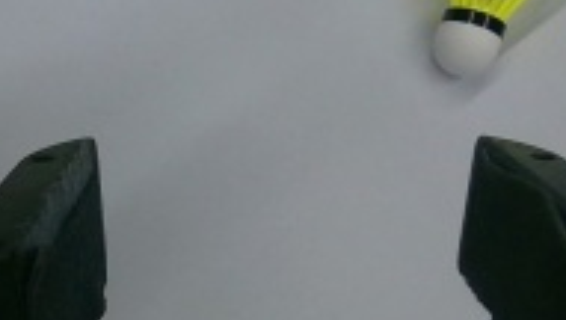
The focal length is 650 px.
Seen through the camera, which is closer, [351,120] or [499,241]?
[499,241]

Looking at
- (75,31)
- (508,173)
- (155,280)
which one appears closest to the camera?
(508,173)

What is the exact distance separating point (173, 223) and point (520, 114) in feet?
0.523

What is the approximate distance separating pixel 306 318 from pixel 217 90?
4.00 inches

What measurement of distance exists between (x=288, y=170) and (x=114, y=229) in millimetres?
75

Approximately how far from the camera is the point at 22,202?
8.4 cm

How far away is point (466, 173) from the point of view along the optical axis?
28.1cm

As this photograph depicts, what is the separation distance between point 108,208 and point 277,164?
0.234 ft

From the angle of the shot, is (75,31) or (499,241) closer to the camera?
(499,241)

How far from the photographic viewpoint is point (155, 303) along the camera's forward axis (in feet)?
0.805

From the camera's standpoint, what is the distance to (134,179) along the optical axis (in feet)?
0.847

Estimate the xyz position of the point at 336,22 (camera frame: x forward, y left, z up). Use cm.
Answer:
(29.1, -2.3, 6.0)

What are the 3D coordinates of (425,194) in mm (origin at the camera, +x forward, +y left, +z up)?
(275, -59, -15)

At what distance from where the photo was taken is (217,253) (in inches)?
10.03

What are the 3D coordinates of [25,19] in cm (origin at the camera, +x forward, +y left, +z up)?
(27.0, 10.9, 5.9)

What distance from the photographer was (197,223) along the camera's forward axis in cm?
25.7

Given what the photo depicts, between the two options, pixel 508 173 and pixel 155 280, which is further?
pixel 155 280

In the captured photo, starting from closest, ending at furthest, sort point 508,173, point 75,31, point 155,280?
point 508,173
point 155,280
point 75,31

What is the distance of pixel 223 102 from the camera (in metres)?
0.273

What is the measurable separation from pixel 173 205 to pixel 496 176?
175 millimetres

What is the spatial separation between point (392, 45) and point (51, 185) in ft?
0.736

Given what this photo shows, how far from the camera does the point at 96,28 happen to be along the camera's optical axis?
0.897ft

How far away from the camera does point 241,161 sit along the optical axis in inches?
10.51
